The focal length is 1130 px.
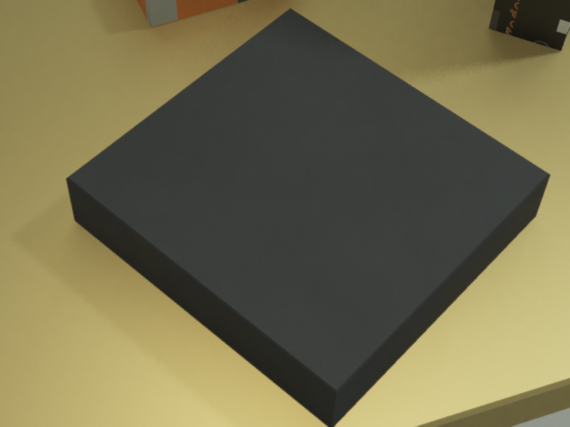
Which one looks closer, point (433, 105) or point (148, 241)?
point (148, 241)

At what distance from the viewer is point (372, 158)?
50.6 cm

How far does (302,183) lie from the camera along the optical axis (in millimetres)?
496

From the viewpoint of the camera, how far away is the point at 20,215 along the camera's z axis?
52.2cm

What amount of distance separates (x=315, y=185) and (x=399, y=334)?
0.079 metres

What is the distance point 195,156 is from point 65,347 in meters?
0.101

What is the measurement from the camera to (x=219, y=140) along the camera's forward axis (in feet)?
1.672

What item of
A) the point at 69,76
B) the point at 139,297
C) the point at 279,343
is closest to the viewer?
the point at 279,343

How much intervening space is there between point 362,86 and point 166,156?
0.099m

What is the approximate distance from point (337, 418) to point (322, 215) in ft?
0.284

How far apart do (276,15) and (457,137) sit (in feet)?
0.466

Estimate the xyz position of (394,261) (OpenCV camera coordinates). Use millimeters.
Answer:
(46, 20, 473)

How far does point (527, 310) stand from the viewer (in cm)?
49.9

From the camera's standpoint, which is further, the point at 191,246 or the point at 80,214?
the point at 80,214

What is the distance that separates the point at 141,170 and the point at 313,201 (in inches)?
3.04

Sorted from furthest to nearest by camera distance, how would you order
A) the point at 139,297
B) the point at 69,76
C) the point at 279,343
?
the point at 69,76 > the point at 139,297 > the point at 279,343

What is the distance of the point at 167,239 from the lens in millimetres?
476

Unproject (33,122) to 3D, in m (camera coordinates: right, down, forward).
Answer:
(-0.123, -0.045, 0.556)

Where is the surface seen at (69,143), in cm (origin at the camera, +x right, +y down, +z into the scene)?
(-10.4, -3.4, 54.8)

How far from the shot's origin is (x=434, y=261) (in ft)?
1.553

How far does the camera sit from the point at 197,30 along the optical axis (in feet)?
1.958

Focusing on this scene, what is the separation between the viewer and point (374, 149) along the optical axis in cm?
50.9
